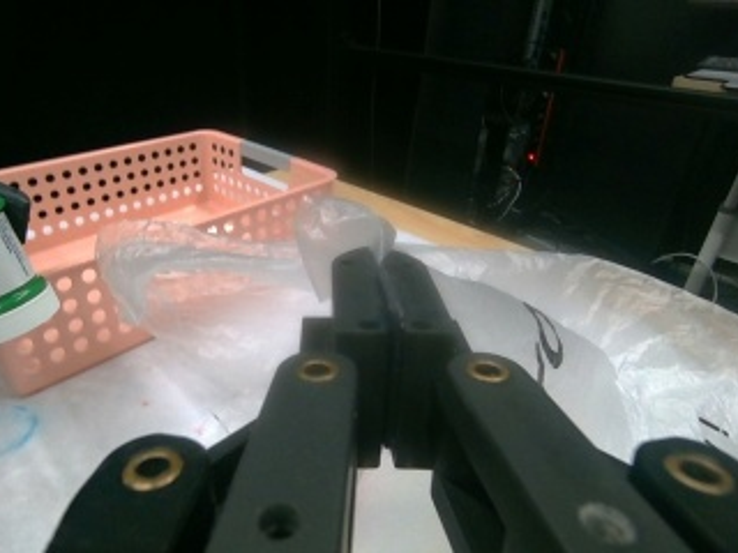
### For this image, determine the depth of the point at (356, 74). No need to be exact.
around 1.5 meters

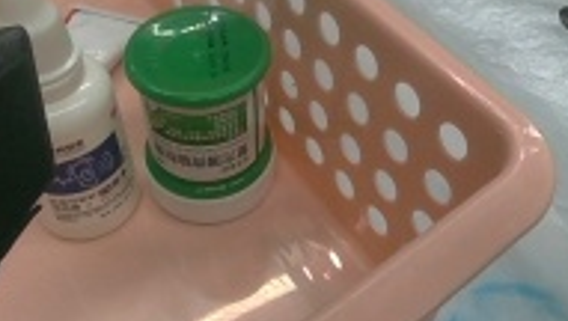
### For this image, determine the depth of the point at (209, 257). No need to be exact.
around 0.2 meters

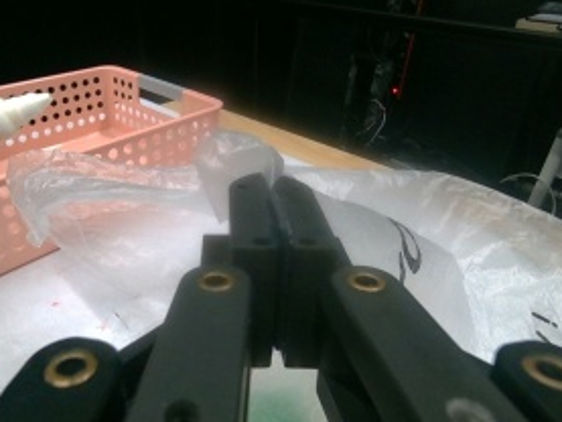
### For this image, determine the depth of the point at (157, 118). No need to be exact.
around 0.5 meters

